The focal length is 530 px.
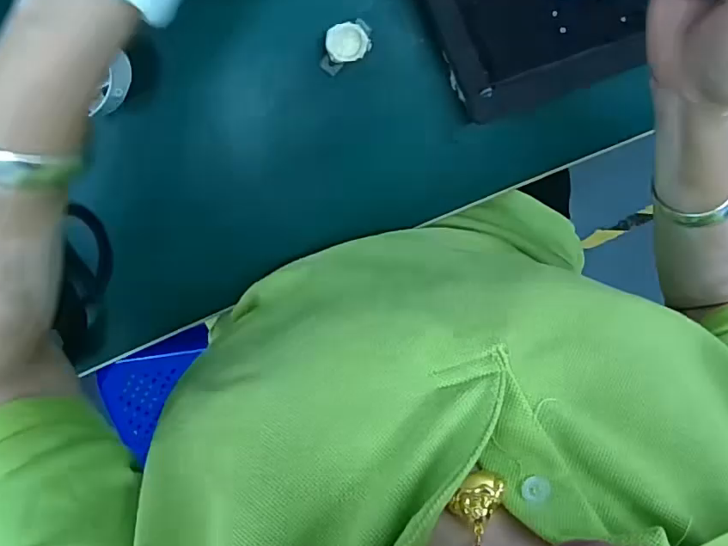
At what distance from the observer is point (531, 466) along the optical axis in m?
0.19

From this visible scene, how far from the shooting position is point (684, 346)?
0.683ft

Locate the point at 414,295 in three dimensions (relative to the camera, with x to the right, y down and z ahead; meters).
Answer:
(0.023, 0.011, 0.243)

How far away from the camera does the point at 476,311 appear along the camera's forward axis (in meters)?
0.23

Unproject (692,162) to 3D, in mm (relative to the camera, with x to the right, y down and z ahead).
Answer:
(170, -58, 233)

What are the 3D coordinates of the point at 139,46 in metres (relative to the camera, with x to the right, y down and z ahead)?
(-0.148, -0.149, 0.302)

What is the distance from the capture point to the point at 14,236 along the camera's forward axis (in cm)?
17.5

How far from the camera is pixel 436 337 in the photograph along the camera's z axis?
0.21 m

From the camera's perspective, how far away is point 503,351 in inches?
8.14

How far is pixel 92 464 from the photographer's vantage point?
0.20 meters

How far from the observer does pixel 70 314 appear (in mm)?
345

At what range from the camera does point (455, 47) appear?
0.979ft
